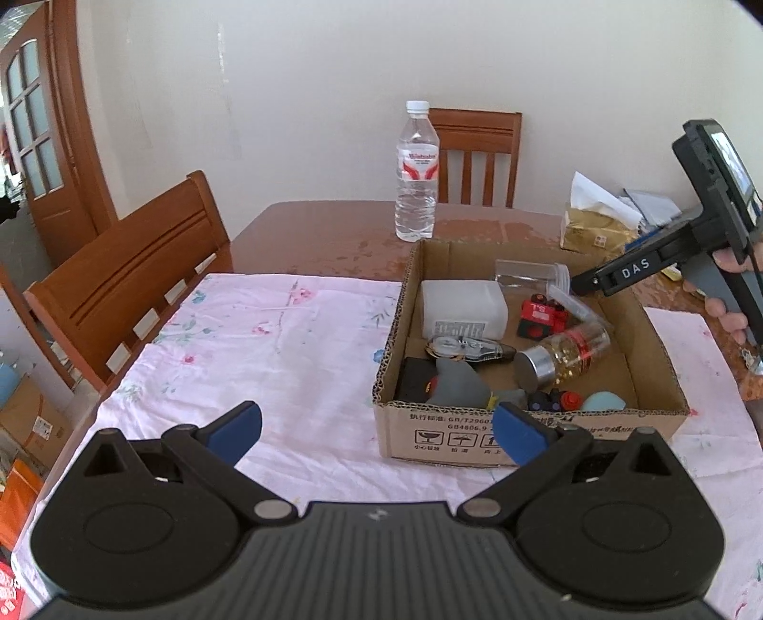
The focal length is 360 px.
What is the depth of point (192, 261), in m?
0.56
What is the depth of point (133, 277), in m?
0.46
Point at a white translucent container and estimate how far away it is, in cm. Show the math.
Position in the image: (472, 308)
Edges: (423, 310), (508, 310)
Size in pixels = 508 - 423 = 85 px
True size ≈ 8.3 cm
Distance = focal length × true size / size in pixels = 360 × 8.3 / 85 = 35.2 cm
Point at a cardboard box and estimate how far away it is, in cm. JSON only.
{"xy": [637, 369], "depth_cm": 28.3}
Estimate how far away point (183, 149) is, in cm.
130.3
